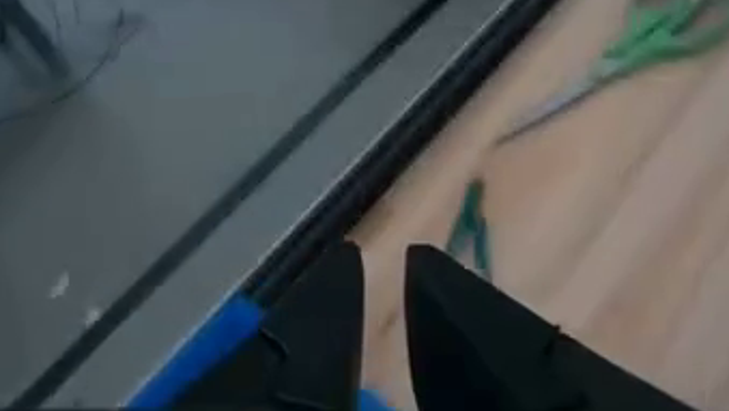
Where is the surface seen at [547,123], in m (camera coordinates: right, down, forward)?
(0.117, -0.053, 0.452)

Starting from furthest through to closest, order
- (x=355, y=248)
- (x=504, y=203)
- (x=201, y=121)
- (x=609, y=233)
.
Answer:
1. (x=201, y=121)
2. (x=504, y=203)
3. (x=609, y=233)
4. (x=355, y=248)

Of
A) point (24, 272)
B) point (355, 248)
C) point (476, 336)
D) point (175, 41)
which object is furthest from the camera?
point (175, 41)

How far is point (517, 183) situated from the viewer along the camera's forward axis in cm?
42.9

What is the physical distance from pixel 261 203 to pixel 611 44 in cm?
134.9

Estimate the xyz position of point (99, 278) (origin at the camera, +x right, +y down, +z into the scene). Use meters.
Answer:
(-0.674, 0.185, 1.751)

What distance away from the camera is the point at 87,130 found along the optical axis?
7.291 feet

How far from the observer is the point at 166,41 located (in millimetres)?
2427

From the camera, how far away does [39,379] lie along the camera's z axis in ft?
5.223

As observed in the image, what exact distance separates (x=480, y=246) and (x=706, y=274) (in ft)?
0.378

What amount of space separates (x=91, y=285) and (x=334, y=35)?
3.331ft

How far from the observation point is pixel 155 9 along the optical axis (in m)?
2.616

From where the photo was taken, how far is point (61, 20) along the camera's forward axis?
2812 mm

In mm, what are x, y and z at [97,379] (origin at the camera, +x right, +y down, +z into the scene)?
(-596, 387, 1545)

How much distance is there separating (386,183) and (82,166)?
6.114ft

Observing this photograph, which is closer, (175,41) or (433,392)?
(433,392)

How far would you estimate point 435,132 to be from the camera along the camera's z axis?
475mm

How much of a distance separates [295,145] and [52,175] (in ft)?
2.737

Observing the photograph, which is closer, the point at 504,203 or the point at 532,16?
the point at 504,203

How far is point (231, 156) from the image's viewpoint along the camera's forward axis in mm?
1905

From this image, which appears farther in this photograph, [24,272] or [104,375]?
[24,272]

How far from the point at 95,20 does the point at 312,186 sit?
5.075 ft

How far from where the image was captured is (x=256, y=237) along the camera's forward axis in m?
1.674
